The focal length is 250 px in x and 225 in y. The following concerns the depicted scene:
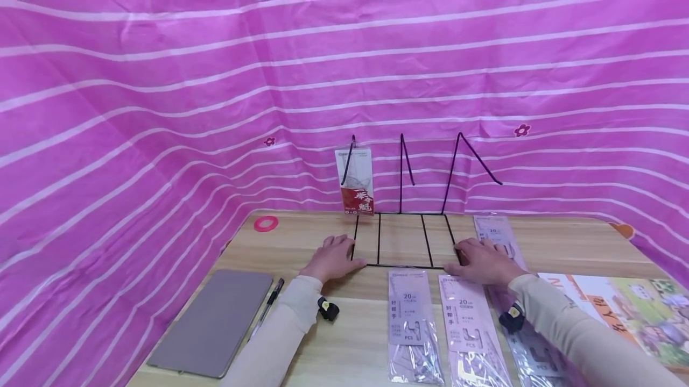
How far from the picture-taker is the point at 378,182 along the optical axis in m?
0.69

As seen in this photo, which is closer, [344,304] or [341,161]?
[344,304]

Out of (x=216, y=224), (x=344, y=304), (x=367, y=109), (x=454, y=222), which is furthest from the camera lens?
(x=454, y=222)

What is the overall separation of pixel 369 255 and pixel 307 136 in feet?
1.16

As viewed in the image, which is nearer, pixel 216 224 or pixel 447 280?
pixel 447 280

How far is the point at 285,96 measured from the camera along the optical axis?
53.7cm

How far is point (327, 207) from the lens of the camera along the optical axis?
2.494 ft

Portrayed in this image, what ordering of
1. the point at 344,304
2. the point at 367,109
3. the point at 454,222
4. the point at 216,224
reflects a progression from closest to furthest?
the point at 344,304
the point at 367,109
the point at 216,224
the point at 454,222

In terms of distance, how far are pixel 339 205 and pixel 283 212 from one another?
0.582ft

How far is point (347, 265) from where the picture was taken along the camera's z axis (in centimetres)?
54.0

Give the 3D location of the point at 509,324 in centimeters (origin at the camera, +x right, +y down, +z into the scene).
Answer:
(27.7, 25.0, 43.0)

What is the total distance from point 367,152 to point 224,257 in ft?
1.49

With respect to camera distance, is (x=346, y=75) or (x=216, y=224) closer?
(x=346, y=75)

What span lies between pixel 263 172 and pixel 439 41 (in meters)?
0.51

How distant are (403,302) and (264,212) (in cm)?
50.0

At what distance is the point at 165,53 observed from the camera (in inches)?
15.40

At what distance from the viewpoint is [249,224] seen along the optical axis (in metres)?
0.74

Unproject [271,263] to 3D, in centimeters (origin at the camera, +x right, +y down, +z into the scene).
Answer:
(-18.6, 18.8, 60.8)

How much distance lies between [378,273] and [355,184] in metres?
0.23

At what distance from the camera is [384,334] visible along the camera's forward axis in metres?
0.45

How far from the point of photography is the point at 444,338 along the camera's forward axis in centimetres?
43.8

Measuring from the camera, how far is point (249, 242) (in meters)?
0.67

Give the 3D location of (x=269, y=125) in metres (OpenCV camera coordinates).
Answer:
(-0.191, -0.183, 0.604)
